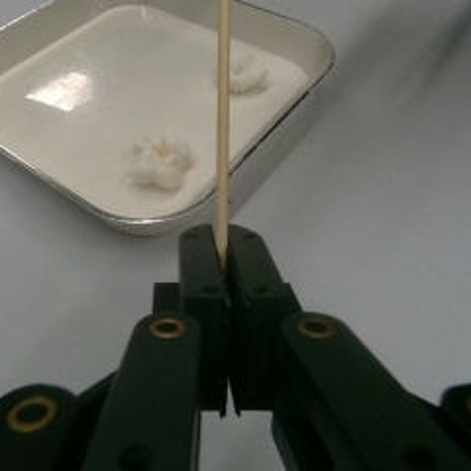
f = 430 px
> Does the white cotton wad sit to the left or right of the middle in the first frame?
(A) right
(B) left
B
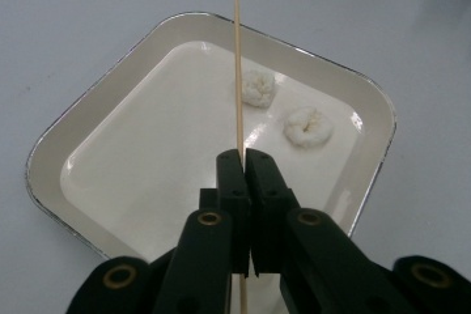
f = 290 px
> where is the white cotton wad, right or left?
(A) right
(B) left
A
